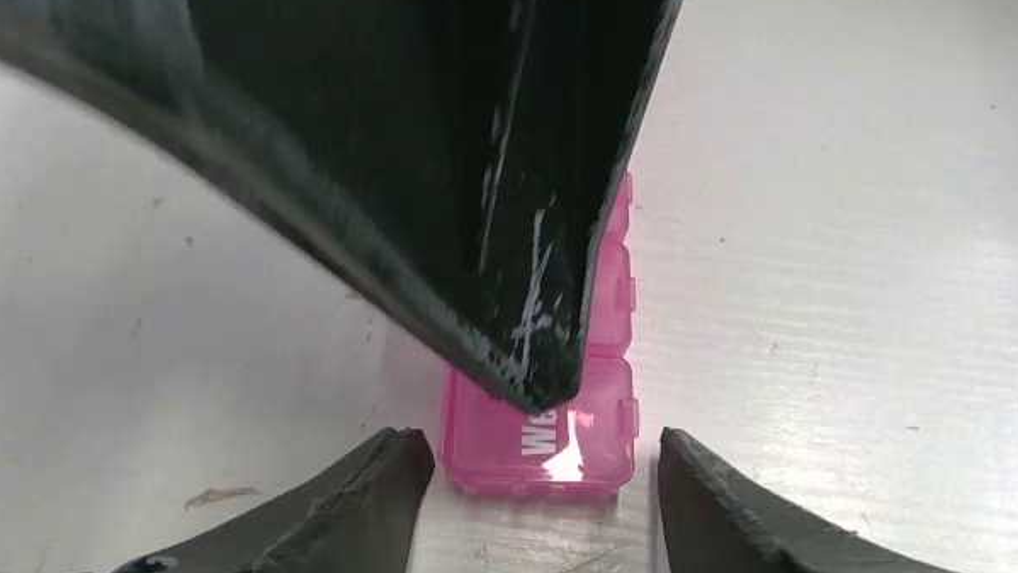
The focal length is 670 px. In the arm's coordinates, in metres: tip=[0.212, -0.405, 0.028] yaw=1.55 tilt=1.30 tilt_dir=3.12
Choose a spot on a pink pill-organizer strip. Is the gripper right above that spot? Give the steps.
Pink pill-organizer strip: at (571, 451)
Spot straight below the gripper: (536, 446)
Offset right in the image ≈ 0.007 m
Offset up in the image ≈ -0.006 m
Image right, in the arm's axes = (cos(yaw), sin(yaw)) = (cos(1.55), sin(1.55)) = (0.021, 1.000)
Image up, in the arm's axes = (-sin(yaw), cos(yaw)) = (-1.000, 0.021)
Move = offset right × image right + offset up × image up = 0.007 × (0.021, 1.000) + (-0.006) × (-1.000, 0.021) = (0.006, 0.007) m
New position = tip + move = (0.212, -0.405) + (0.006, 0.007) = (0.218, -0.398) m
Distance to move = √(0.006² + 0.007²) = 0.009 m
Lined up (within 0.02 m)? 0.009 < 0.02, so yes
